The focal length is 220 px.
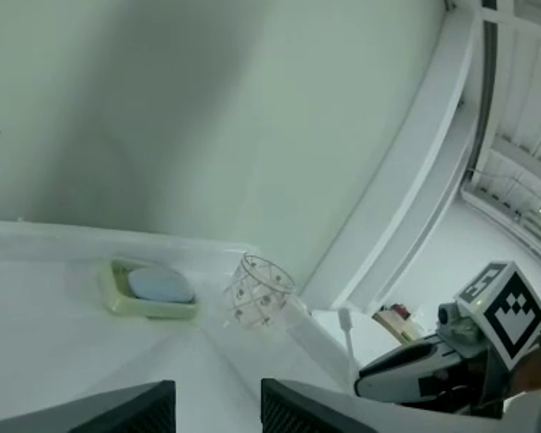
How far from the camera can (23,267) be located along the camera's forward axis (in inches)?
5.30

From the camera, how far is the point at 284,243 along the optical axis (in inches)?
30.53

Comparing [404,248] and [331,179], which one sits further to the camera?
[404,248]

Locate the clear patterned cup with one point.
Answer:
(260, 289)

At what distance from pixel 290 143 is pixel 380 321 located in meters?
1.76

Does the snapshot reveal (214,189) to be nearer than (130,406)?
No

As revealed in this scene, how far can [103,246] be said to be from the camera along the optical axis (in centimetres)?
21.8

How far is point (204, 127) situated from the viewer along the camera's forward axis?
1.336 feet

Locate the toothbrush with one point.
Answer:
[348,328]

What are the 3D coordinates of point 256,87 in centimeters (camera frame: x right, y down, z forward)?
(-2.0, -27.0, 44.8)

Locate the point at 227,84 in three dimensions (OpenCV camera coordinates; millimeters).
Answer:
(-71, -256, 403)

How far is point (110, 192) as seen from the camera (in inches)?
12.61

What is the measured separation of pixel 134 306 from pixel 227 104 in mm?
398

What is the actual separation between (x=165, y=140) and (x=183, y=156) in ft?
0.16

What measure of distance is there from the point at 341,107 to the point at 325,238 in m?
0.53

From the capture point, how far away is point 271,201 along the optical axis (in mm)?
632

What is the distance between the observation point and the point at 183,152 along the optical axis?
0.40m

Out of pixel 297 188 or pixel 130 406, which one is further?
pixel 297 188

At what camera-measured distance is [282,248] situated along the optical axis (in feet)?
2.56
